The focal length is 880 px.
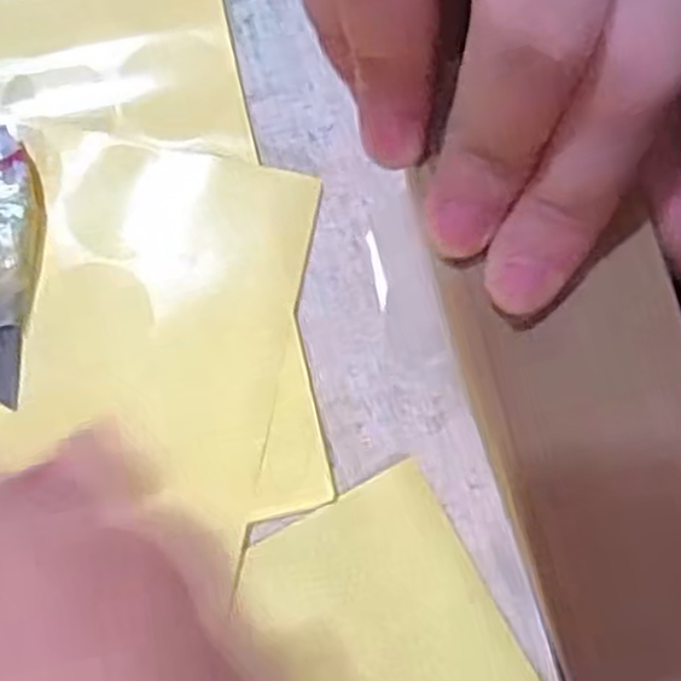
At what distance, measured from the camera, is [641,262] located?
16.7cm

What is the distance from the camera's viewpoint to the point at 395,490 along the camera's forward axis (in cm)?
31.4

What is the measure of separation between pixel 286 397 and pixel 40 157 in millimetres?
131

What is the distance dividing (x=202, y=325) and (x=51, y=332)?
2.19 inches

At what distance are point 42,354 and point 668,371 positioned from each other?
22.9 cm

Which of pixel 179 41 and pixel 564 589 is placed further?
pixel 179 41

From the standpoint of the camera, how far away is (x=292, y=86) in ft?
1.108

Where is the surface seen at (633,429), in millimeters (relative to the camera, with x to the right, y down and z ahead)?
(56, 17, 170)

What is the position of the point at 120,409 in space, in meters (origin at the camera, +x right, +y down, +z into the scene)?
(-0.079, 0.025, 0.314)

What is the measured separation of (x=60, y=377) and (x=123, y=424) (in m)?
0.030

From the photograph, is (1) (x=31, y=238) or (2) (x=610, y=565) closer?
(2) (x=610, y=565)

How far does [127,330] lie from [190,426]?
0.043m

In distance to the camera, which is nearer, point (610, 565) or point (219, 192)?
point (610, 565)

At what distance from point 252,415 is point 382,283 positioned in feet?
0.221

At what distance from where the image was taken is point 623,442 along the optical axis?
0.170 metres

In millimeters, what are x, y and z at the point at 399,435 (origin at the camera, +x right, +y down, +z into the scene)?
(21, 34, 316)

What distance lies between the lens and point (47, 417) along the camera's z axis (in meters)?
0.313

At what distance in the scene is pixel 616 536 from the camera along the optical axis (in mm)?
169

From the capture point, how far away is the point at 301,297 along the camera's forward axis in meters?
0.324

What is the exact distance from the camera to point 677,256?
0.174m

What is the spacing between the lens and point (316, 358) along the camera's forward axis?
320 millimetres
